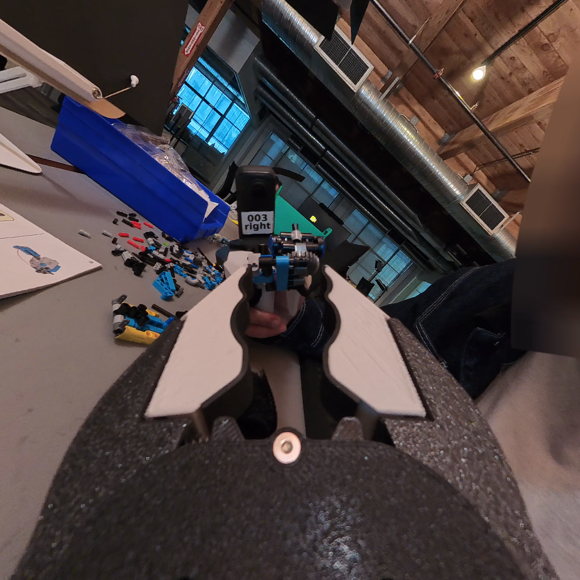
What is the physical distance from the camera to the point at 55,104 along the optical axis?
3.149m

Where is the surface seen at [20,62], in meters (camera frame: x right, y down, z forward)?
(-0.269, -0.227, 0.242)

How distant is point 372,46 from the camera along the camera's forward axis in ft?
10.283

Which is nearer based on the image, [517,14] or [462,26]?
[517,14]

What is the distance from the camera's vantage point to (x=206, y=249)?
0.572m

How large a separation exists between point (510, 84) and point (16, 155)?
13.114ft

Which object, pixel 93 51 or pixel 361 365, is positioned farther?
pixel 93 51

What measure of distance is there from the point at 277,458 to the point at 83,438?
46mm

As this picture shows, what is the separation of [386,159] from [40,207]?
5114 mm

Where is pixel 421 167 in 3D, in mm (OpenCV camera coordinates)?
(1818, -1693, 3362)

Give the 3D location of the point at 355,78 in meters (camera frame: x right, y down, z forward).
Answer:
(0.780, -2.528, 2.903)

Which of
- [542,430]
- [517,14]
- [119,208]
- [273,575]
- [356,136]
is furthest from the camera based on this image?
[356,136]

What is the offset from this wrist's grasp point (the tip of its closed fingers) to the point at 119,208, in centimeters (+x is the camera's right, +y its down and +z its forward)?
(-29.8, -12.8, 27.2)

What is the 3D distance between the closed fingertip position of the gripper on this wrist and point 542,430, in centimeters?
30.9

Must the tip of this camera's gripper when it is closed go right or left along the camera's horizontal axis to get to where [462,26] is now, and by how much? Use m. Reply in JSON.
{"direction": "right", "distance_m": 1.697}

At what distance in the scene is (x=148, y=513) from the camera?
43 mm

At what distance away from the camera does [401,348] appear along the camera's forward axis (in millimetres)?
80

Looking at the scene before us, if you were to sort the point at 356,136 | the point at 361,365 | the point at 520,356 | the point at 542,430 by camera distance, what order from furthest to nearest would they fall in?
the point at 356,136 → the point at 520,356 → the point at 542,430 → the point at 361,365

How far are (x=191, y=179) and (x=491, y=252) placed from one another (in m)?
4.627

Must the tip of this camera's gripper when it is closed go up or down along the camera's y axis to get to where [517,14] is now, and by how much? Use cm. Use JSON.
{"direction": "up", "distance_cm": 232.9}

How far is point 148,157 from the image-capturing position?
0.428 meters

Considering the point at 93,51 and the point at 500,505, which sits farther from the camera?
the point at 93,51

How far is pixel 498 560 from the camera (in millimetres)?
38

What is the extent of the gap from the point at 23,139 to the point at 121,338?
0.436 meters

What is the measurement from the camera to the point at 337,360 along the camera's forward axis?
76 millimetres

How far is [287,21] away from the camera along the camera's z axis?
9.247 feet

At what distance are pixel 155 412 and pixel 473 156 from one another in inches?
188.04
